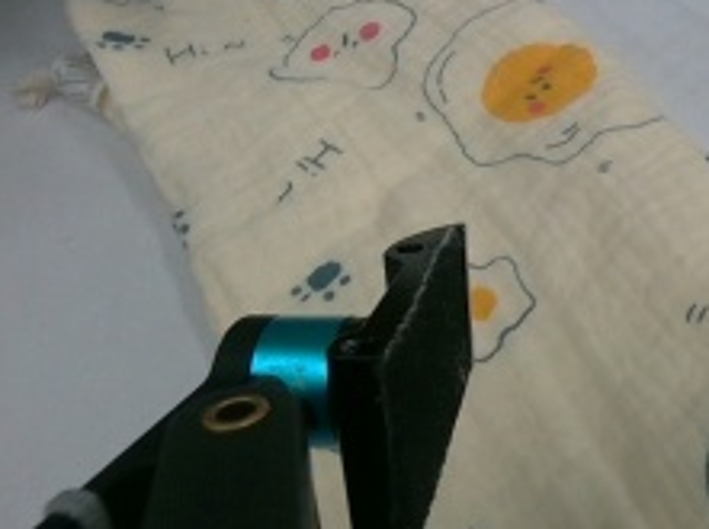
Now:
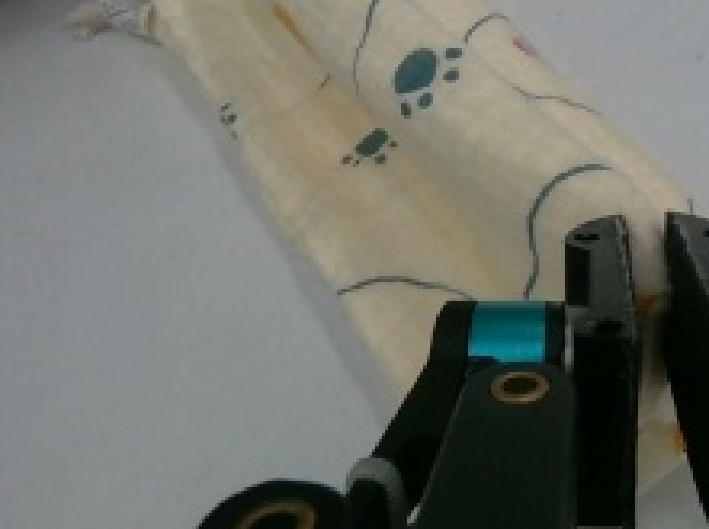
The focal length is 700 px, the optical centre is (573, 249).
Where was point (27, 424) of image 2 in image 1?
[92, 430]
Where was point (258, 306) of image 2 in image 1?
hidden
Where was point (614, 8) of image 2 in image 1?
[666, 82]
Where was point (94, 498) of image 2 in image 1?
hidden
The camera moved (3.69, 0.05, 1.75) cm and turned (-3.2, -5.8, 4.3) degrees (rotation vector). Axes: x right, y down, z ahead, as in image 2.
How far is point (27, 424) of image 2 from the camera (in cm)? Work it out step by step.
Match in image 1: (92, 430)
Lens distortion: small
Corrected for the turn = (92, 430) rotated by (3.2, 5.8, -4.3) degrees = (207, 410)
Parallax in x = 207 - 27 = 180 px
Pixels from centre = 207 - 573 = -366 px
Depth = (focal length · move right - pixels from centre · move ahead) / parallax = (700 · 3.69 - (-366) · 1.75) / 180 = (2583 - (-640.5)) / 180 = 3223.5 / 180 = 17.9 cm
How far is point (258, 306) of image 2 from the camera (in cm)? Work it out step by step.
Match in image 1: hidden, so can't triangulate
Depth by eye ≈ 17.8 cm
